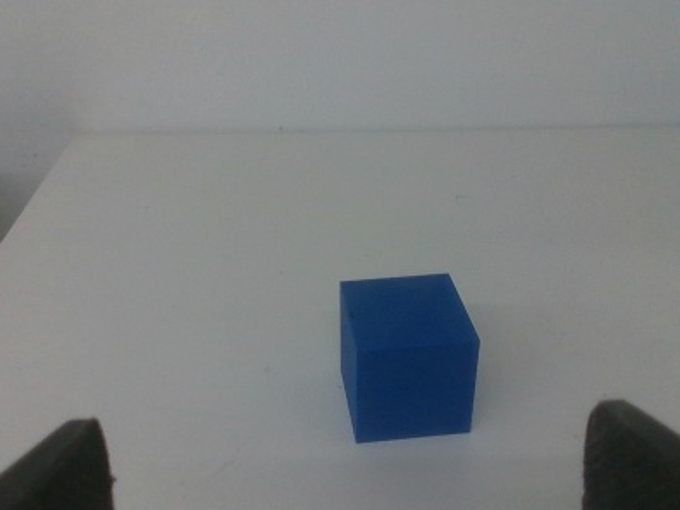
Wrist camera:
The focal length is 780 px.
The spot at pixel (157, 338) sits 16 in from the camera.
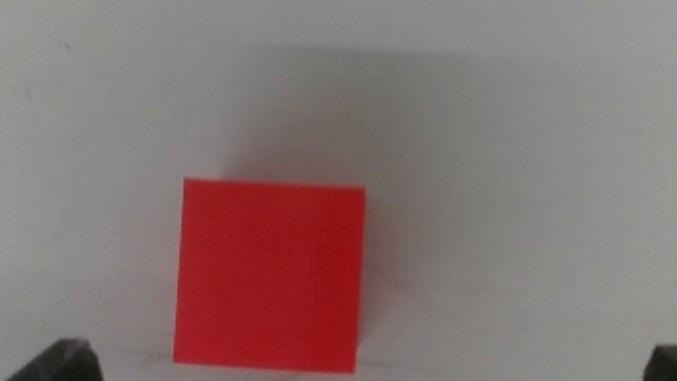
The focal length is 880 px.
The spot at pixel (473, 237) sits 12 in from the camera.
